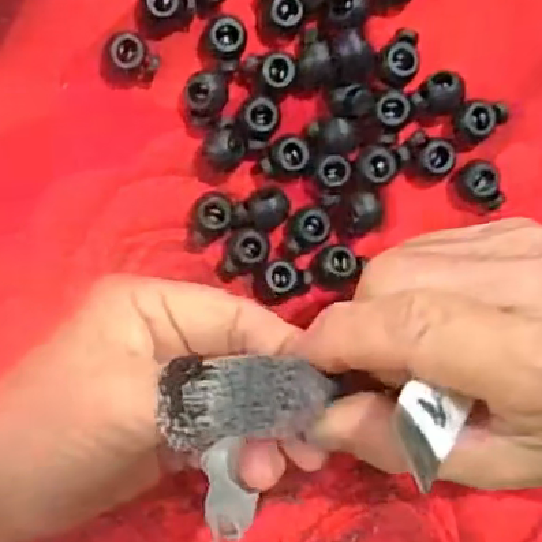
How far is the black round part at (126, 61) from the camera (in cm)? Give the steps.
Edges: (101, 58), (158, 58)
Physical size ≈ 2.0 cm
Size in the image = 158 − 101 = 57 px
Focal length ≈ 760 px
Depth = focal length × physical size / size in the image = 760 × 2.0 / 57 = 26.7 cm
